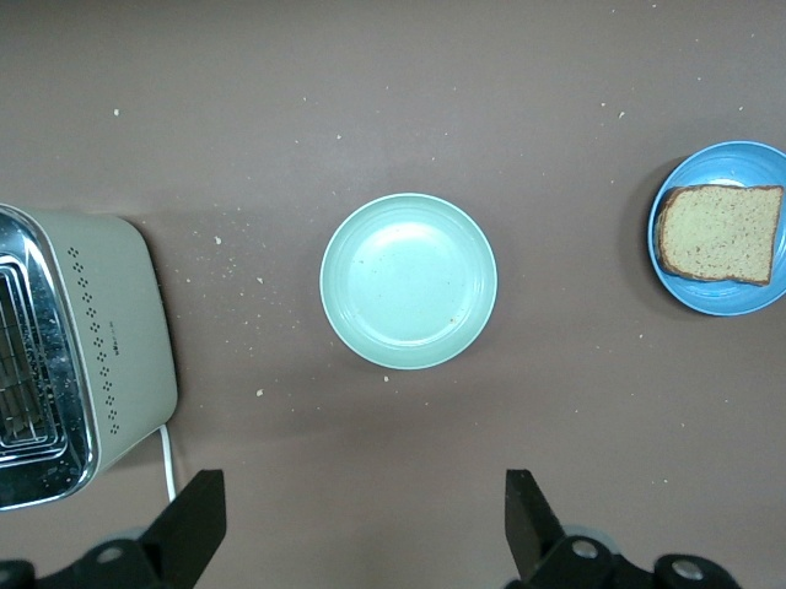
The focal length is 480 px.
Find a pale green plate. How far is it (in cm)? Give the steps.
Position in the image: (408, 279)
Opposite edges: (319, 282), (496, 282)
Span in the image = 496 − 319 = 177 px
Real span ≈ 20.0 cm
Distance from the camera = focal length × real span ÷ span in the image = 480 × 20.0 ÷ 177 = 54.2 cm
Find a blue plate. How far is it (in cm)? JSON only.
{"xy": [726, 297], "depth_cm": 56.0}
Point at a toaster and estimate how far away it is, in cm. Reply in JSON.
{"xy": [117, 331], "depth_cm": 43.9}
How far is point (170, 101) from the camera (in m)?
0.526
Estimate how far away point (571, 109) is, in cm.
54.2
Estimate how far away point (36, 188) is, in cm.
53.2
